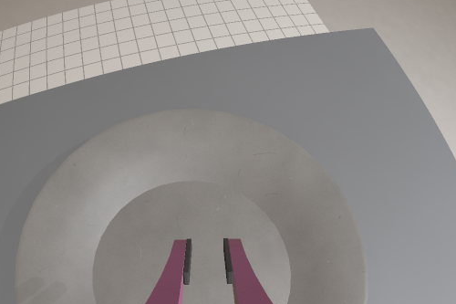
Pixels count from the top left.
Q1. Do we move right or left to line up with the spot at x=32, y=288? Tell me briefly.
A1. The spot at x=32, y=288? left.

Q2. left or right of the jaws: the spot at x=409, y=118
Tell me briefly.
A2. Right, that's it.

Q3. Move the end effector until it points at the spot at x=197, y=29 — how far in each direction, sideways and vertical? Answer in a sentence.
A3. Translate 0.008 metres left and 0.112 metres up.

